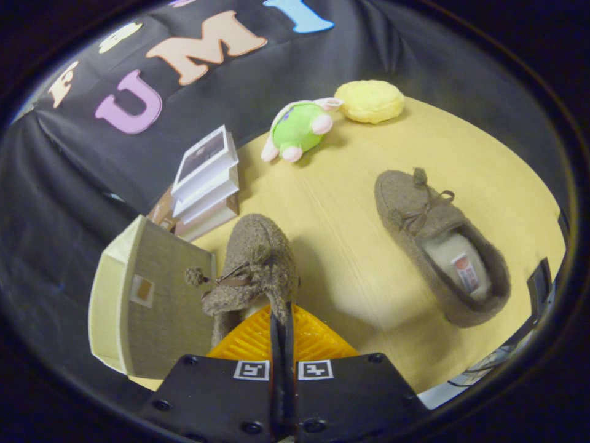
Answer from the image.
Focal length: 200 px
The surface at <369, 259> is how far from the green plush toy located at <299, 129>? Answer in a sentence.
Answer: The 3D distance between the green plush toy located at <299, 129> and the surface at <369, 259> comes to 30.9cm.
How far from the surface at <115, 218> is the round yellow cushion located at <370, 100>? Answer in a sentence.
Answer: Going straight from the round yellow cushion located at <370, 100> to the surface at <115, 218> covers 112.9cm.
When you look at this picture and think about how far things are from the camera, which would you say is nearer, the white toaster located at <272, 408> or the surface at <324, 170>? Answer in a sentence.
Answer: The camera can't see the white toaster from here.
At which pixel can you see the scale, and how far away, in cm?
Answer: I can't see the scale here.
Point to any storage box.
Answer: <150, 301>
